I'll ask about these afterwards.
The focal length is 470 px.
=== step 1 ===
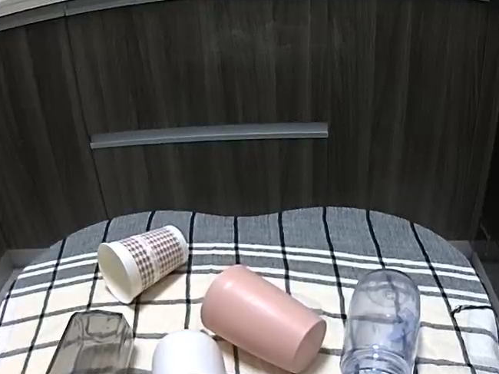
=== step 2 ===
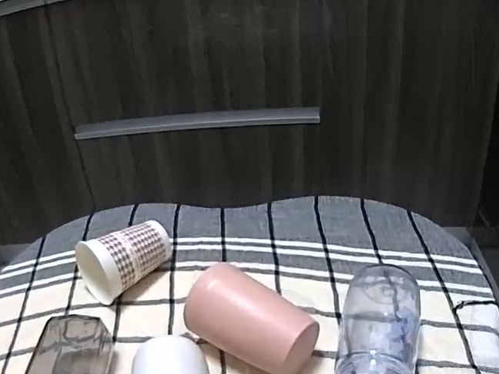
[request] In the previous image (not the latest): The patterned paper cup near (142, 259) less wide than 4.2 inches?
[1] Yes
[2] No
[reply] [1] Yes
